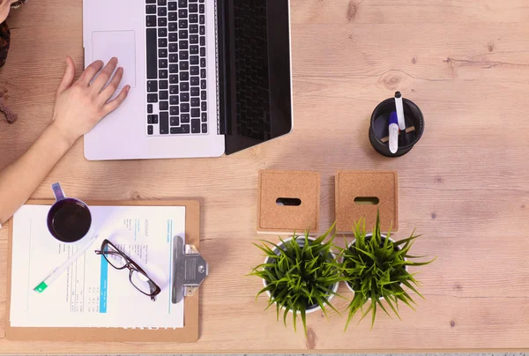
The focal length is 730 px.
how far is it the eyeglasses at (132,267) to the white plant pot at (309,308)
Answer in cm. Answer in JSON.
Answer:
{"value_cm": 30.6}
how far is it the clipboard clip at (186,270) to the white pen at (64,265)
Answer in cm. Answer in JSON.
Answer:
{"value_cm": 20.8}
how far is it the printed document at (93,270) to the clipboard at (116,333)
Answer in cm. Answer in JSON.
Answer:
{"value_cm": 11.3}
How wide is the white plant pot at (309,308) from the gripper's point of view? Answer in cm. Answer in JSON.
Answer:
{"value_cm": 12.3}
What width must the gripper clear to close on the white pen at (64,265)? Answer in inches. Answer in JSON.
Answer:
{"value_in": 0.4}
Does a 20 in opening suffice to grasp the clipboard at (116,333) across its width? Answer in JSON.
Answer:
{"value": true}
